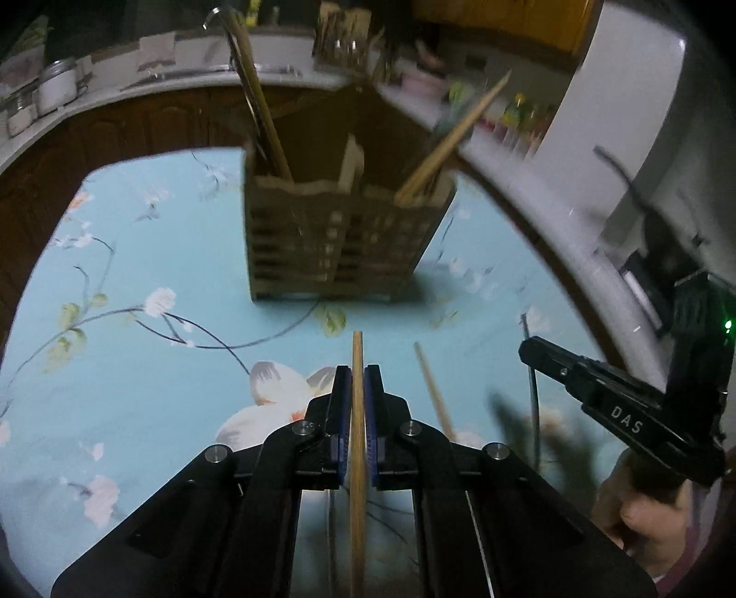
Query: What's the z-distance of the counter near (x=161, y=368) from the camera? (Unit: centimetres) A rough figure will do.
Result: 18 centimetres
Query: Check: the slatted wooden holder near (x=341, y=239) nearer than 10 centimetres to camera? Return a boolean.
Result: false
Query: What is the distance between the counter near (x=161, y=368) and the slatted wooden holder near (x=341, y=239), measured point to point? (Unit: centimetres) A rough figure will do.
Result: 17 centimetres
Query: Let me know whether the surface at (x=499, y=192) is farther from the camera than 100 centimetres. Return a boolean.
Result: false
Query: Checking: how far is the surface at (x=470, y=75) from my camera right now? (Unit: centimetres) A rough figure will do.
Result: 110 centimetres
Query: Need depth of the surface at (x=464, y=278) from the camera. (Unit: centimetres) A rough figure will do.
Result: 34 centimetres
